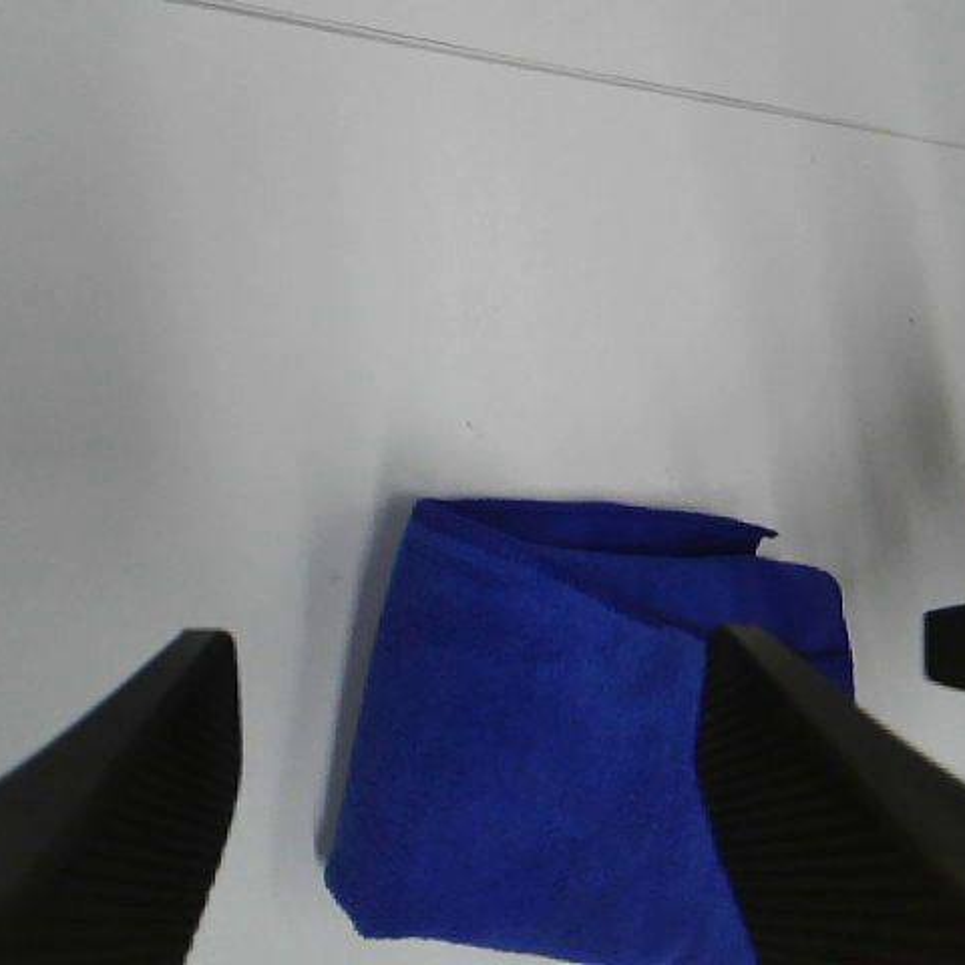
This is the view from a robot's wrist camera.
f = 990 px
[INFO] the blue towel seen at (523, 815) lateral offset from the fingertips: right: 0.6 inches
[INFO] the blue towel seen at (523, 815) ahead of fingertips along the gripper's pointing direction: 4.0 inches
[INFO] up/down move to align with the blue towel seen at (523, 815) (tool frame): down: 4.3 inches
